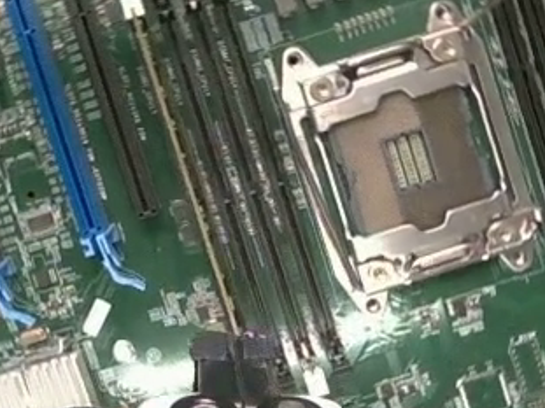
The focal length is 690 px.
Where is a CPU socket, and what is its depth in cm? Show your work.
Pixel: (410, 168)
Edge pixels: (376, 49), (444, 271)
Size in pixels = sqrt((444 - 376)^2 + (271 - 49)^2) = 232 px
Real size: about 8.4 cm
Distance from the camera = focal length * real size / size in pixels = 690 * 8.4 / 232 = 25.0 cm
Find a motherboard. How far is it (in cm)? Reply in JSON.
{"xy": [165, 88], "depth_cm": 25.1}
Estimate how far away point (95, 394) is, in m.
0.256
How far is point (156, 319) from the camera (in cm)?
25.6
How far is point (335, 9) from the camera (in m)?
0.250
